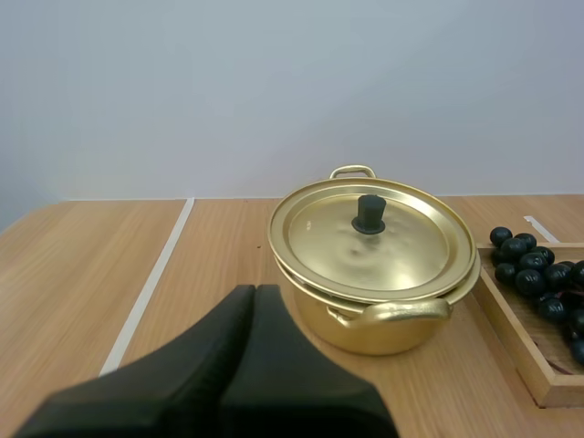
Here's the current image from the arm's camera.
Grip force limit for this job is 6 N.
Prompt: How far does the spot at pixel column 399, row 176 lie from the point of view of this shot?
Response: ~0.496 meters.

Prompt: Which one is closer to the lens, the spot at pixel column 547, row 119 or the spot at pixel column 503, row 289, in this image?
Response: The spot at pixel column 503, row 289.

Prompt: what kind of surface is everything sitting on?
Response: It's all on a light wood-look tabletop.

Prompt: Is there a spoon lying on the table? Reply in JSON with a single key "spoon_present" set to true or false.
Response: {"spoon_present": false}

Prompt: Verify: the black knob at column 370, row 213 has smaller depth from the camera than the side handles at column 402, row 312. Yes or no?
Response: No.

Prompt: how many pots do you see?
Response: just one

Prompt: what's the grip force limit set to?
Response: 6 N

